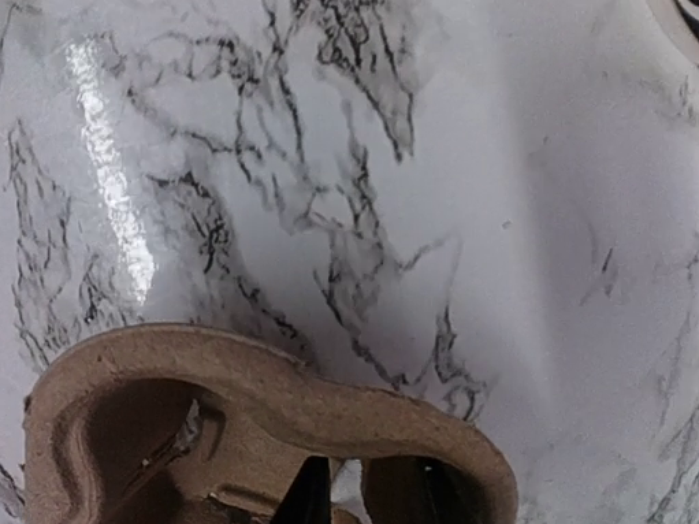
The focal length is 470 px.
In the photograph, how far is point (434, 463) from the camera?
0.289 feet

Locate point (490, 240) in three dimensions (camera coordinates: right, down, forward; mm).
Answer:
(35, -5, 115)

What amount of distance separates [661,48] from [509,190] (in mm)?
65

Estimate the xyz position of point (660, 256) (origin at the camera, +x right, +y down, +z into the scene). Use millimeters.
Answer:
(93, -1, 120)

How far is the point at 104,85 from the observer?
3.87 inches

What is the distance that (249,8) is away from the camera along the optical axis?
96 millimetres

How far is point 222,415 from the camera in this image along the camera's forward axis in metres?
0.121

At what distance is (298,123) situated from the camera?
0.105 meters

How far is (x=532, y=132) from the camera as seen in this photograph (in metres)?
0.108

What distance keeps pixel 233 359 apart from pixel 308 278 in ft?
0.146

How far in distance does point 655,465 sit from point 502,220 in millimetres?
124

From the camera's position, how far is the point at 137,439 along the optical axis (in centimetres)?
10.2

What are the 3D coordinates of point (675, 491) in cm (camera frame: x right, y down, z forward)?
(13.7, 10.0, 15.2)

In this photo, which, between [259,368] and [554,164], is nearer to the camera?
[259,368]

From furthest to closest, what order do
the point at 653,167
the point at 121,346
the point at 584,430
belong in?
1. the point at 584,430
2. the point at 653,167
3. the point at 121,346

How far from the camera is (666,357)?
13.1 cm

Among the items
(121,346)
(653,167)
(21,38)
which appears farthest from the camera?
(653,167)

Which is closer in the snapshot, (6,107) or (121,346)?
(121,346)

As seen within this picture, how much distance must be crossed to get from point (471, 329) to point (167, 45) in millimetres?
104

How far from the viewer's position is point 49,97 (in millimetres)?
98

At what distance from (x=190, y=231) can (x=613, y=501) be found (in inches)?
6.93

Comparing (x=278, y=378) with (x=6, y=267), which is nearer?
(x=278, y=378)
